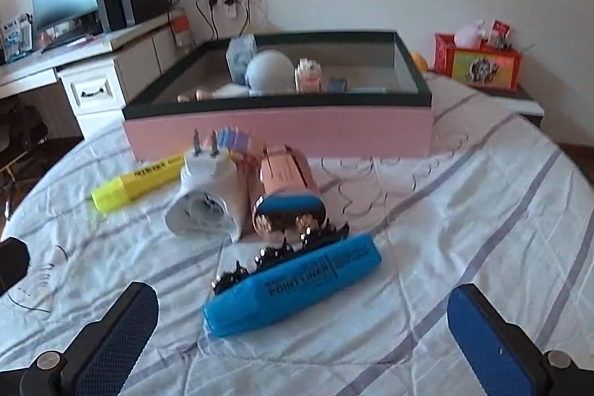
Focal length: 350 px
nearer the camera, the red box located at (486, 68) or the blue highlighter located at (270, 295)	the blue highlighter
required jaw opening for the blue highlighter located at (270, 295)	2.7 cm
